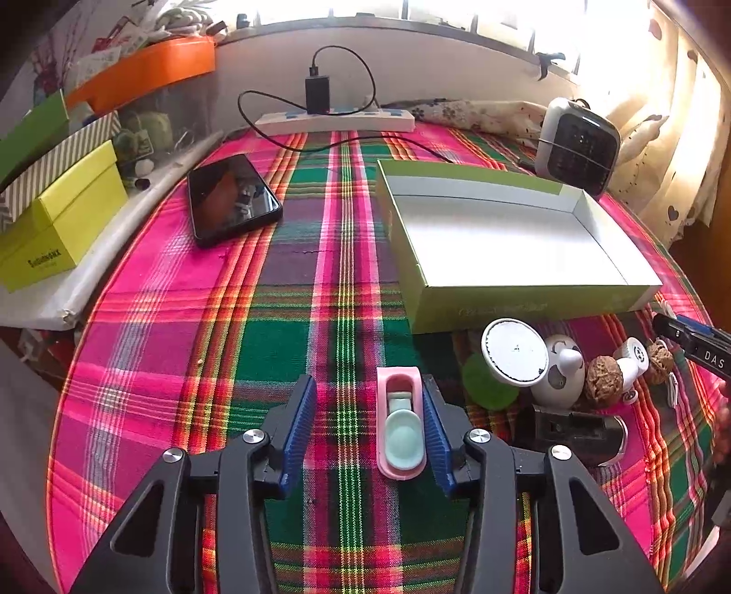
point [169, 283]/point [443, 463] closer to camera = Point [443, 463]
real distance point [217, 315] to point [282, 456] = 0.110 m
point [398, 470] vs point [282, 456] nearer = Point [282, 456]
